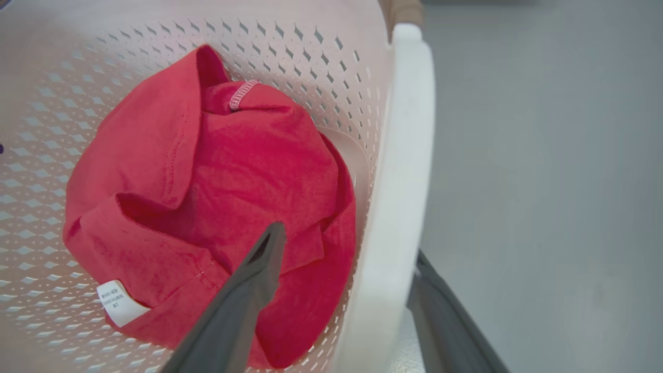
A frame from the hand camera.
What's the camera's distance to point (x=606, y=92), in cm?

Approximately 21.5 centimeters.

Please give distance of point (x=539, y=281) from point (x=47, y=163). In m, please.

Approximately 0.407 meters.

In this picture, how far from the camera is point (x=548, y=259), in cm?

Approximately 20.5 centimeters.

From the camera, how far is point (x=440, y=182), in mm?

Approximately 230 millimeters.

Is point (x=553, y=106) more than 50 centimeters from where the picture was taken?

No.

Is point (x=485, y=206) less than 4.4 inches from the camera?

No.

